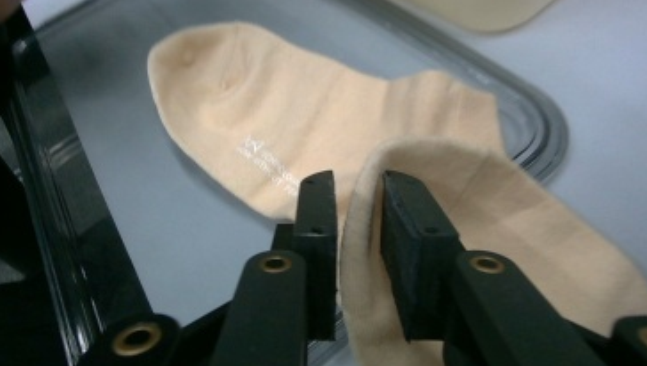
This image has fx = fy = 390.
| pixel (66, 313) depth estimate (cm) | 14.9 |
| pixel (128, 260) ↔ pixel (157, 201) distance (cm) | 2.7 |
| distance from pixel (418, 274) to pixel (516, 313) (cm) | 2.0 |
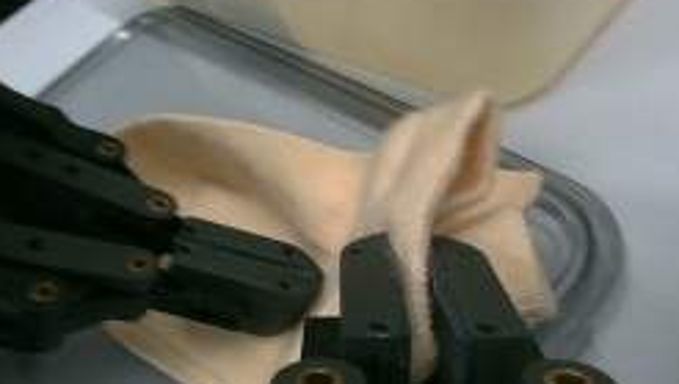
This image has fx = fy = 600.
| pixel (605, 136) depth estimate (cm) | 18.4 |
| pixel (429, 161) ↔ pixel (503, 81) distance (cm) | 11.3 |
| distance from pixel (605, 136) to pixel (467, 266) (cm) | 11.8 |
